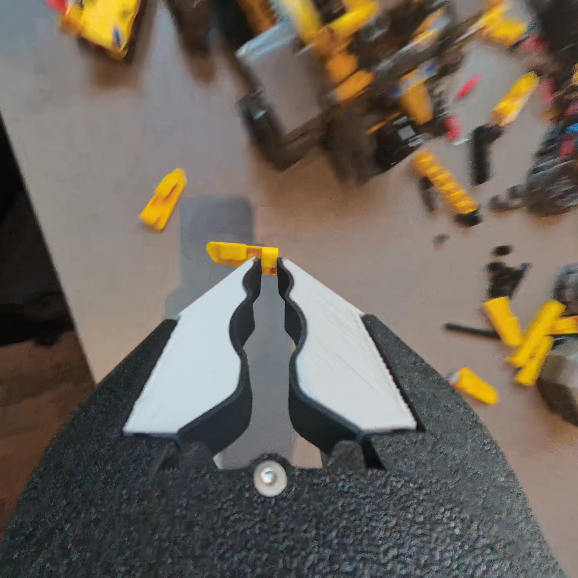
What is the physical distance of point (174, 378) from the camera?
0.239ft

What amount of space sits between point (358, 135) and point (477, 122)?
4.70 inches

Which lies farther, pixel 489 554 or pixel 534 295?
pixel 534 295

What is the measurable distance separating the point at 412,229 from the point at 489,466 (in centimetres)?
18.0

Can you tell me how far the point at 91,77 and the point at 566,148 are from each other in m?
0.33

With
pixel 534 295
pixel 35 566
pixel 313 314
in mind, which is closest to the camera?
pixel 35 566

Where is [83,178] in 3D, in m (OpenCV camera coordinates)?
(-0.130, -0.069, 0.176)

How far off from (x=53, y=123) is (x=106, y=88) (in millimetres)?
39

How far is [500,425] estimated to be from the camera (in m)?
0.23

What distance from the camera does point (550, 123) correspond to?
0.751ft

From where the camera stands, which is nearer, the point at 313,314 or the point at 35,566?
the point at 35,566

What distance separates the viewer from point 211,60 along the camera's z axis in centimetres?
18.7

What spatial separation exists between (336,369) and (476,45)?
265 mm

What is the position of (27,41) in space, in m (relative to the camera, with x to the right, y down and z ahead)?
(-0.158, -0.148, 0.167)

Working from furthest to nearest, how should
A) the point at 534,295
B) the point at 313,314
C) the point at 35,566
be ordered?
the point at 534,295 > the point at 313,314 > the point at 35,566

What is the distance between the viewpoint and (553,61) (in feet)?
0.73

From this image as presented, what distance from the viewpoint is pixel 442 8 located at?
0.15m

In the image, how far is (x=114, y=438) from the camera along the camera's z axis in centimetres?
5.9

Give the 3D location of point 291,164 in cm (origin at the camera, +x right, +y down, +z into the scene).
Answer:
(0.1, -8.3, 19.6)

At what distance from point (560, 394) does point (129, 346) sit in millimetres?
301

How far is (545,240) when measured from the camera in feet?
0.77

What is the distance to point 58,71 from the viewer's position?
0.562ft
